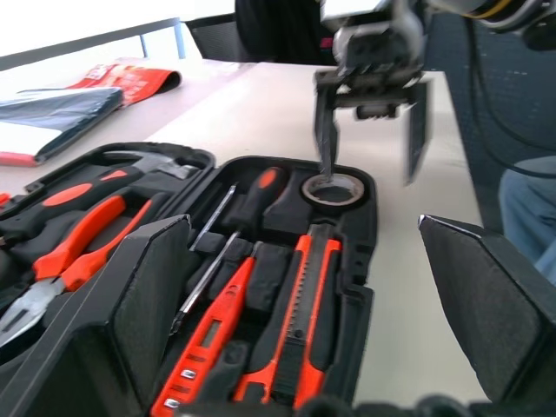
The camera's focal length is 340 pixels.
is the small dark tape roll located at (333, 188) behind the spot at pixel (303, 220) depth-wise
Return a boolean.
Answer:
True
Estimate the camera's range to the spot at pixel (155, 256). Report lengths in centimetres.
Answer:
Roughly 7.6 centimetres.
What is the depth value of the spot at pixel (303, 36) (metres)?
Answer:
Depth: 0.848 metres.
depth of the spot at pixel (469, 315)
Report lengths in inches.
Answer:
I'd estimate 3.0 inches.
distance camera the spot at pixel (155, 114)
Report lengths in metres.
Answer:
The spot at pixel (155, 114) sits about 0.530 metres away.
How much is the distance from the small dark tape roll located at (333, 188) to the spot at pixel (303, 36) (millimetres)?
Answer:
Looks like 686 millimetres.
